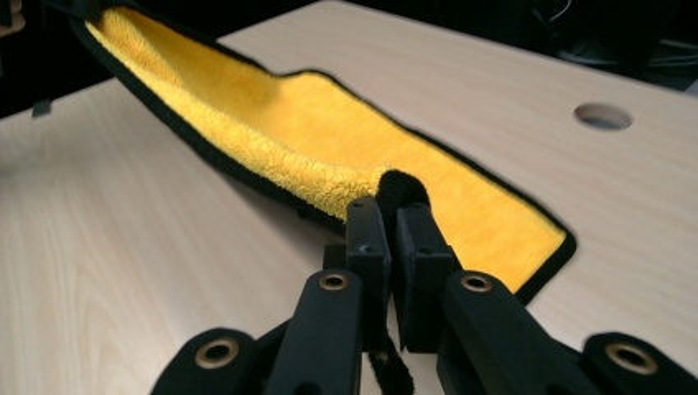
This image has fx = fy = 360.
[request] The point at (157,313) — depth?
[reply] 0.25 metres
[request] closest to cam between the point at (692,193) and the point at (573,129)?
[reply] the point at (692,193)
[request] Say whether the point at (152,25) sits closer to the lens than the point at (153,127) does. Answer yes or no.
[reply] yes
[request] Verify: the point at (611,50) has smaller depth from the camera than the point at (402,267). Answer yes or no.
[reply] no
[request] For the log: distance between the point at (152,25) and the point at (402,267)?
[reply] 0.32 metres
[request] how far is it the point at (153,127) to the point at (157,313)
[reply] 0.26 metres
